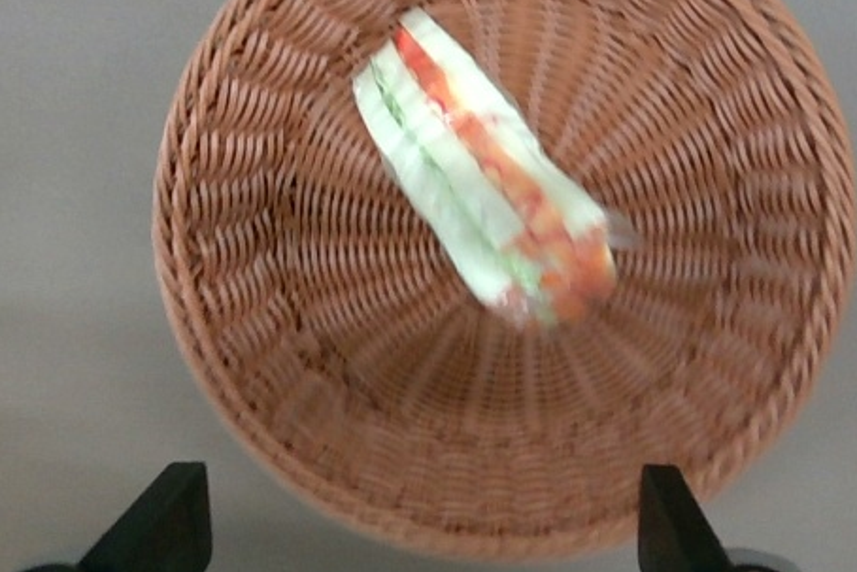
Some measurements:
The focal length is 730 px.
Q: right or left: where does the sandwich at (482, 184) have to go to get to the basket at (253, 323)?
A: Left
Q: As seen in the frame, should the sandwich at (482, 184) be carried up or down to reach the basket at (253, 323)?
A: Down
